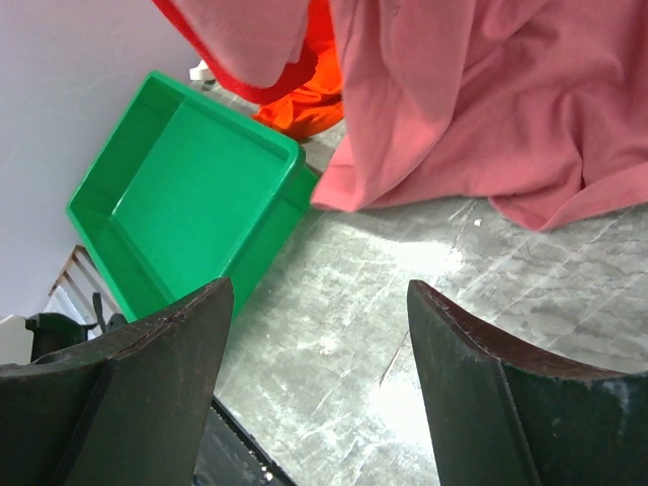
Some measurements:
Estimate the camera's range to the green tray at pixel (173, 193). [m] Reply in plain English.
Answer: The depth of the green tray at pixel (173, 193) is 0.551 m.
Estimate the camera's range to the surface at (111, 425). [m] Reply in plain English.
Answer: The depth of the surface at (111, 425) is 0.070 m.
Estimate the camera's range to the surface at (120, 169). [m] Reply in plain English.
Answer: The depth of the surface at (120, 169) is 0.603 m.
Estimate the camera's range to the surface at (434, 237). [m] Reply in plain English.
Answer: The depth of the surface at (434, 237) is 0.327 m.
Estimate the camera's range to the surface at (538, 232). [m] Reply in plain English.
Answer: The depth of the surface at (538, 232) is 0.285 m.
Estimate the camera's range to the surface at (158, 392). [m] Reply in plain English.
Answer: The depth of the surface at (158, 392) is 0.088 m.
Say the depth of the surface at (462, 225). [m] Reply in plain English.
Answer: The z-distance from the camera to the surface at (462, 225) is 0.318 m.
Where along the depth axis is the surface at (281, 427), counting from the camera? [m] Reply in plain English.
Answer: The distance between the lens and the surface at (281, 427) is 0.347 m.
